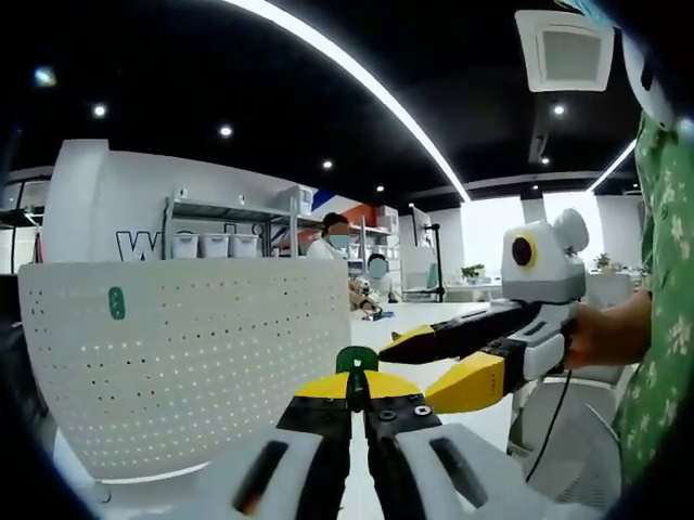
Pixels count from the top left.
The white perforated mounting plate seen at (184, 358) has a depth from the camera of 25.6 centimetres.
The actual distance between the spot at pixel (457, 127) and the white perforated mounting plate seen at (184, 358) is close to 366.5 centimetres.
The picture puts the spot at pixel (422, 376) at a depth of 63.2 centimetres.
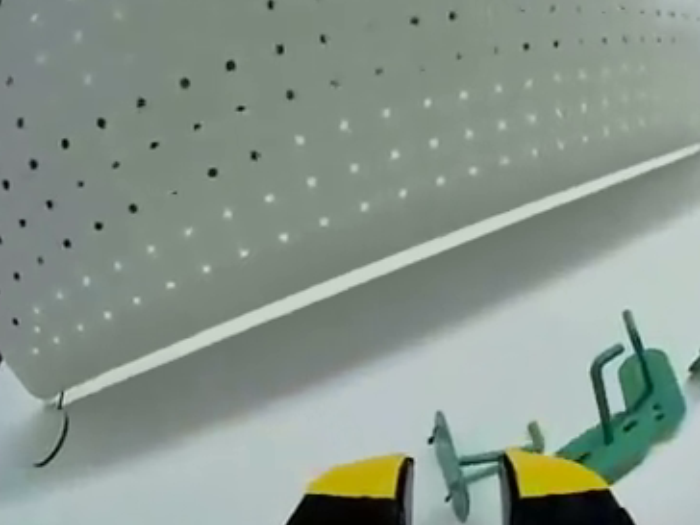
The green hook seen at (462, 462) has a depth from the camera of 13.9 centimetres.
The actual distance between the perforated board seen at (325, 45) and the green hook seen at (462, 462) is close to 20.8 centimetres.
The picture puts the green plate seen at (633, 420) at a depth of 12.3 centimetres.
